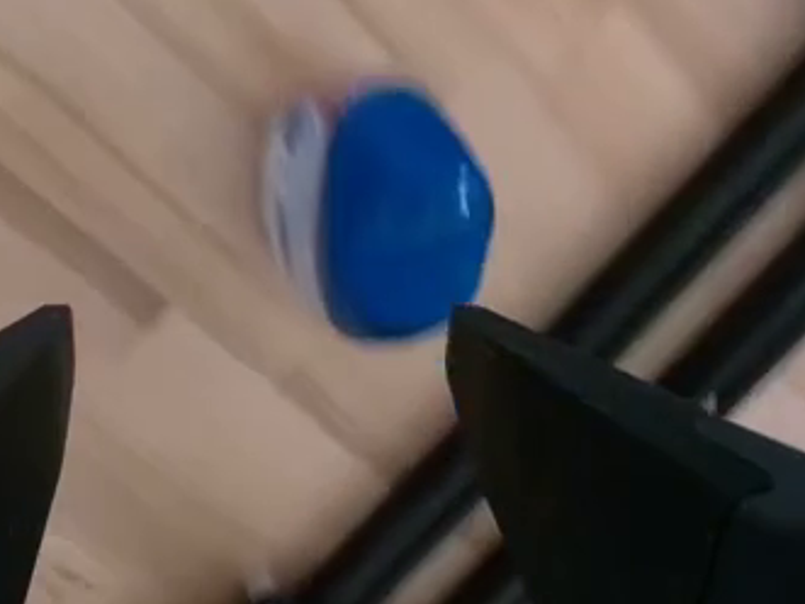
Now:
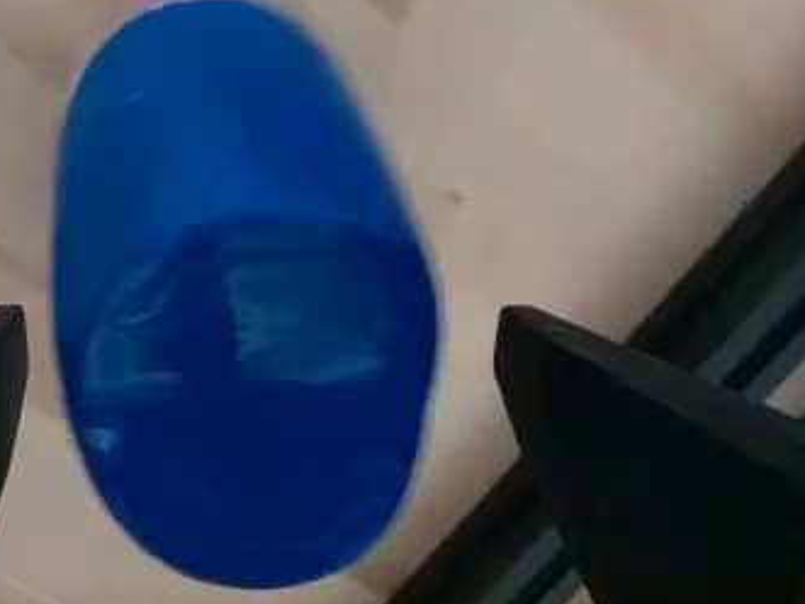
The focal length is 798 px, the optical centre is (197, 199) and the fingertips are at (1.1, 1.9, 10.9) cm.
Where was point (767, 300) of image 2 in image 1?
[636, 286]
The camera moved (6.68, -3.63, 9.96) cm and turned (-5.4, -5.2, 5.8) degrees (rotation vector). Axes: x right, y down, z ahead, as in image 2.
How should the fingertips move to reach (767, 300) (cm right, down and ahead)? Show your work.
In image 1: (636, 286)
Lens distortion: small
Corrected for the turn = (636, 286) rotated by (5.4, 5.2, -5.8) degrees = (737, 162)
Shift in y = 162 - 300 = -138 px
Pixels from centre = 162 - 199 = -37 px
Depth = (focal length * move down - pixels from centre * move ahead) / shift = (798 * (-3.63) - (-37) * 9.96) / (-138) = (-2896.74 - (-368.52)) / (-138) = -2528.22 / (-138) = 18.3 cm
Right of the camera ~ 13.3 cm
Down from the camera ~ 2.4 cm
From the fingertips = (right, down, depth) - fingertips = (13.3, 2.4, 18.3) - (1.1, 1.9, 10.9) = (12.2, 0.5, 7.4) cm
Would the fingertips close on that exact spot? no
